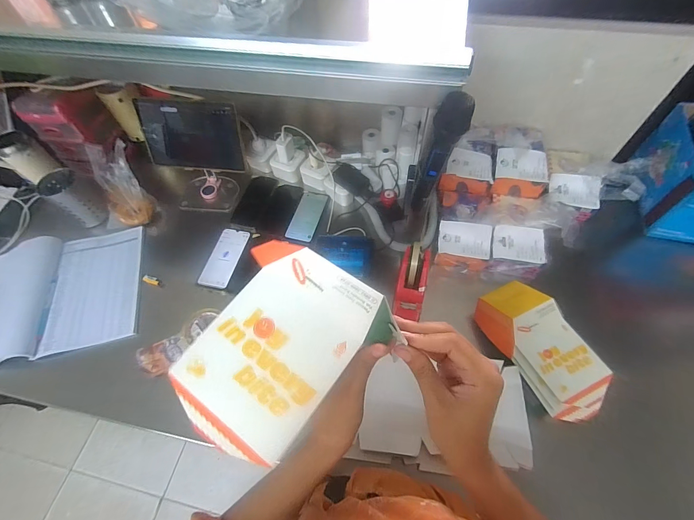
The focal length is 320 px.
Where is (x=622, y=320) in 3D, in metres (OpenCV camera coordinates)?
(0.753, 0.166, 0.881)

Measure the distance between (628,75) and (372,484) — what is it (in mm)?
883

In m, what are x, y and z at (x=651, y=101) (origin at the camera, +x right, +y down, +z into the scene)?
(0.633, -0.330, 0.670)

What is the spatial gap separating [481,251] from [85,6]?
3.143 ft

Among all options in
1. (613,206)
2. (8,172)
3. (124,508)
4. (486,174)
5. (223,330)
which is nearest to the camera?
(223,330)

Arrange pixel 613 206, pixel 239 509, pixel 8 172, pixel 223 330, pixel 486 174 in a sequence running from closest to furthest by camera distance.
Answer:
pixel 223 330 → pixel 239 509 → pixel 486 174 → pixel 613 206 → pixel 8 172

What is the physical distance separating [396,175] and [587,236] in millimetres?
556

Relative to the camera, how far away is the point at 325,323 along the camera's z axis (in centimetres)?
26.5

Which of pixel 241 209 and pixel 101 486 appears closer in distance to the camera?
pixel 241 209

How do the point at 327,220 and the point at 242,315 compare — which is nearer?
the point at 242,315

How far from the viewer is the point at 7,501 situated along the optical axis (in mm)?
1086

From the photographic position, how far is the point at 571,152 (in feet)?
2.633

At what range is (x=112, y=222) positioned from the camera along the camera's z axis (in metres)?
0.826

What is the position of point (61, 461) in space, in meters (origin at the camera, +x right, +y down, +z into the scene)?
(-1.033, 0.729, 1.167)

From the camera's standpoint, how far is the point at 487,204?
0.757 meters

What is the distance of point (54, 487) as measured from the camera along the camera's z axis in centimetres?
112.1

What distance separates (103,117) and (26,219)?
33.3 cm

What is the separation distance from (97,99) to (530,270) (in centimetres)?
115.7

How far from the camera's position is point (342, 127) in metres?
0.932

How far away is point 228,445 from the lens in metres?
0.242

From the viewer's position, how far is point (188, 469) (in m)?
1.196

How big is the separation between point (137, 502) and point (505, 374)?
1325 millimetres

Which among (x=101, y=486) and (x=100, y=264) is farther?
(x=101, y=486)
